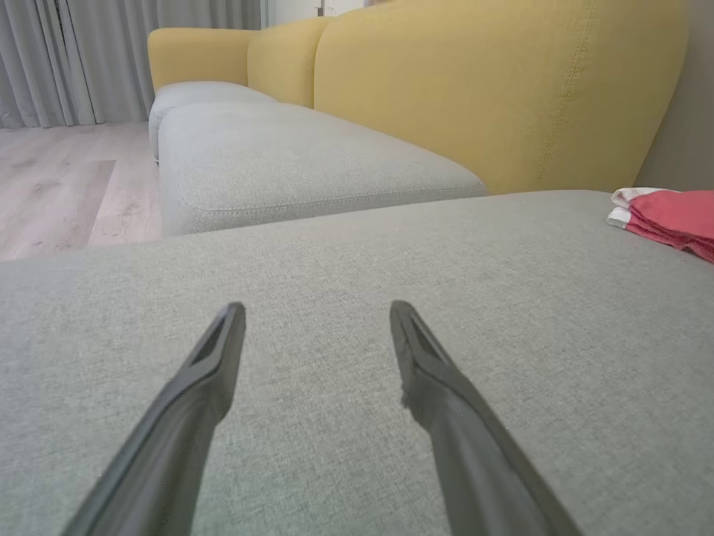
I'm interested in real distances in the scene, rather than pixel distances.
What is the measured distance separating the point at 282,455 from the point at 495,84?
77.4 centimetres

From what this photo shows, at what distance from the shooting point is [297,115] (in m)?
1.054

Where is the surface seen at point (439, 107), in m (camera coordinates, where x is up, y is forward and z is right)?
(0.360, 0.855, 0.185)

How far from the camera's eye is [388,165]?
0.649 m

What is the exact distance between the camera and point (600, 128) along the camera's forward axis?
670 mm

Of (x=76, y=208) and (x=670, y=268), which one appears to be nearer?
(x=670, y=268)

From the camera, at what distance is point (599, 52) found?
0.602m

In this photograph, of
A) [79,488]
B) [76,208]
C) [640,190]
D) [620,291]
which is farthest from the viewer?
[76,208]

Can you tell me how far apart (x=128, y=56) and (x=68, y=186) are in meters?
1.966

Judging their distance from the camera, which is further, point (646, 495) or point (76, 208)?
point (76, 208)

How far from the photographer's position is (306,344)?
18.3 cm

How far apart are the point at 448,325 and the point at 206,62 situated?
105.95 inches

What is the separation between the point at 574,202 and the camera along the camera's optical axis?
47.2cm

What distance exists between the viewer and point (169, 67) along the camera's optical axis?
87.83 inches

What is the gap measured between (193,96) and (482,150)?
1.317 m

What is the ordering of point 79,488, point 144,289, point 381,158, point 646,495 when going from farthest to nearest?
point 381,158
point 144,289
point 646,495
point 79,488

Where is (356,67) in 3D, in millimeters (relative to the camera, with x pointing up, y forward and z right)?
(630, 1169, -3)

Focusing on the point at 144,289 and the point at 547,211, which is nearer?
the point at 144,289

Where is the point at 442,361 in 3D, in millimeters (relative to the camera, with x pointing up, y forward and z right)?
(-21, 85, 19)

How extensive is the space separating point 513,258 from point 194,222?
40.1 cm

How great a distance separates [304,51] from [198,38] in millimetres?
1197

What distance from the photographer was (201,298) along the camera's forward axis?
21.1 cm

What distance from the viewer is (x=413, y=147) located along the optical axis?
826 mm
